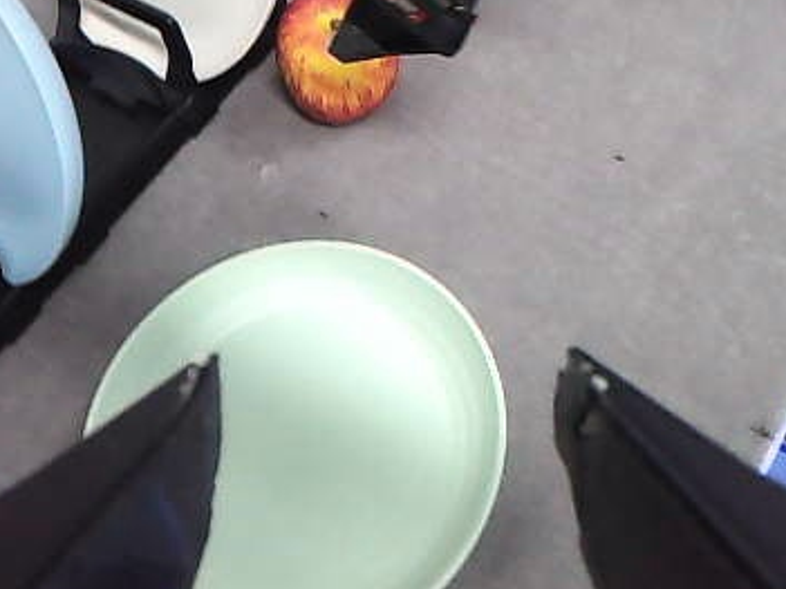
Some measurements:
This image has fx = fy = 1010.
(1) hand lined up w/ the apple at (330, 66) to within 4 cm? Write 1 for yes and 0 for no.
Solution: 0
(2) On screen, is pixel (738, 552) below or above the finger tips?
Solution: below
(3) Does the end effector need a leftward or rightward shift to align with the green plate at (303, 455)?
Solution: left
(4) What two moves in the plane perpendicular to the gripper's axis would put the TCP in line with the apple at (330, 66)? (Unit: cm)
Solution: left: 3.3 cm / down: 6.2 cm
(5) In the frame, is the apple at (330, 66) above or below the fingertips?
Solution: above
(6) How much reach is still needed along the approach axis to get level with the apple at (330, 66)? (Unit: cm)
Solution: 42.0 cm
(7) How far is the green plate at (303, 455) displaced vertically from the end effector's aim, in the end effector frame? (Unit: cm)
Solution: down: 22.4 cm
